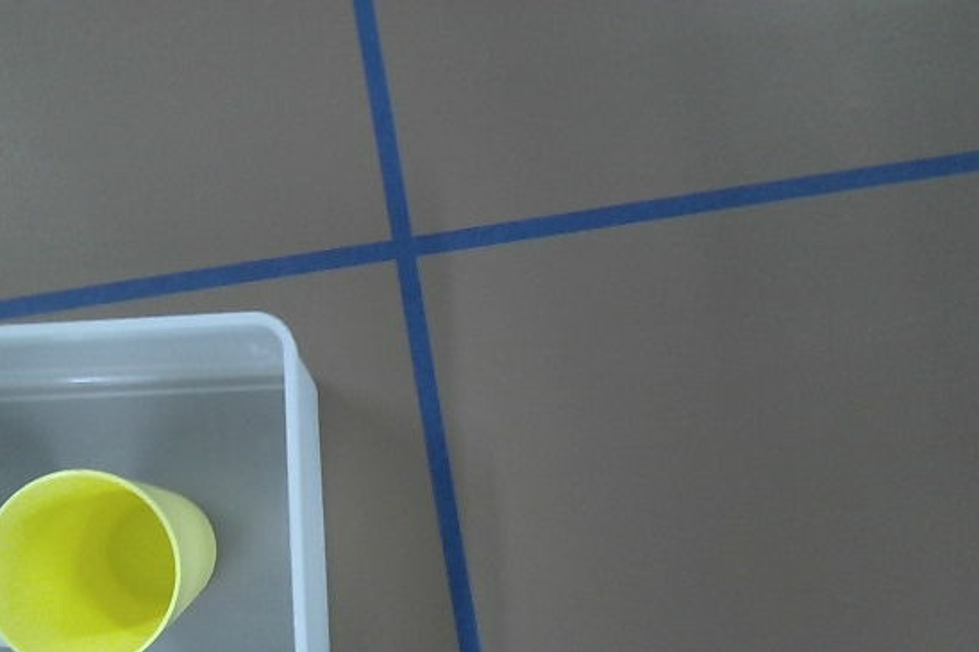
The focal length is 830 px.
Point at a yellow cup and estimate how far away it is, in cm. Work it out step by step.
Position in the image: (95, 558)
Edge pixels: (16, 494), (161, 632)
Size in pixels = sqrt((161 - 16)**2 + (632 - 494)**2) = 200 px
Actual size ~ 8.5 cm
Distance from the camera = focal length * actual size / size in pixels = 830 * 8.5 / 200 = 35.3 cm
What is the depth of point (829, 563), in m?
0.389
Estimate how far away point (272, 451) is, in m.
0.395
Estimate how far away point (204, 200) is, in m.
0.405
